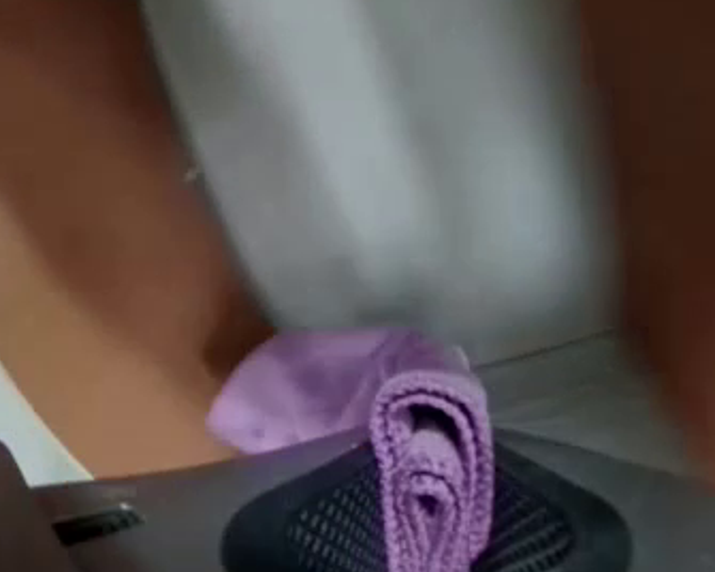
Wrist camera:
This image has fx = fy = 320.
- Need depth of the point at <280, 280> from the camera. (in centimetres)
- The point at <280, 280> sits about 20.3 centimetres away.
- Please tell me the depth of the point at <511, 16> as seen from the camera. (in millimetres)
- It's 99 millimetres away.
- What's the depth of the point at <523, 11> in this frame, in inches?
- It's roughly 3.8 inches from the lens.
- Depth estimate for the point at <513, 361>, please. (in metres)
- I'd estimate 0.184 metres.
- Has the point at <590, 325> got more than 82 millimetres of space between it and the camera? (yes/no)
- yes
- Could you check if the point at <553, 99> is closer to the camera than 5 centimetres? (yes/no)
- no
